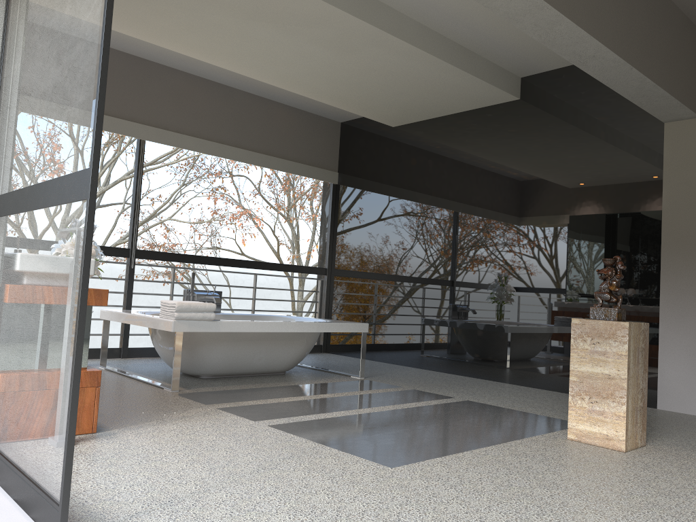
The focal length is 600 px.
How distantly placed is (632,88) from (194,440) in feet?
12.0

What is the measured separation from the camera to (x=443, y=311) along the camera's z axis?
640cm

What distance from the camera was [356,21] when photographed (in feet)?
14.7

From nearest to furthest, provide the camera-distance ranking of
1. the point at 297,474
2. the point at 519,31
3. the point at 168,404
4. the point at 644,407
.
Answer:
the point at 297,474, the point at 644,407, the point at 168,404, the point at 519,31

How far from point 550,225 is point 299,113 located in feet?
11.2

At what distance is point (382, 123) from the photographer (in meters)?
7.33

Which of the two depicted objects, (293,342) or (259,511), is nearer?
(259,511)

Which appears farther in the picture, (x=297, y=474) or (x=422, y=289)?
(x=422, y=289)

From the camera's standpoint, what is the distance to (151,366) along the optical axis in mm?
5507

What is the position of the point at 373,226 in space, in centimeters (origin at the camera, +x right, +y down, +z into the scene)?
(31, -34, 728)

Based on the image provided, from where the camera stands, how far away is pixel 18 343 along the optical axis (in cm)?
237

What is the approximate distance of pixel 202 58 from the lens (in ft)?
17.7

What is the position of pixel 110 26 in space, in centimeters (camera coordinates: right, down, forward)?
(-71, -68, 180)

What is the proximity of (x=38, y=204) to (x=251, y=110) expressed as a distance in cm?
504

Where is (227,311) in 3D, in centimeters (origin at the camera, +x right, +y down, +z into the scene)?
(-165, 77, 823)

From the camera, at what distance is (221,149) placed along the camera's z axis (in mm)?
6650

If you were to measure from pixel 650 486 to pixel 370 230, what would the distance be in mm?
4989

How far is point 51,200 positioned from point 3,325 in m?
0.69

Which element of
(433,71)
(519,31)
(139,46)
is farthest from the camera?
(139,46)

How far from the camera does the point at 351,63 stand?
17.4ft

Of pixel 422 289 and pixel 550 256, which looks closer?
pixel 550 256

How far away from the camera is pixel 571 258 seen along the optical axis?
5411mm

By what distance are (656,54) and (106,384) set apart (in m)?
4.52
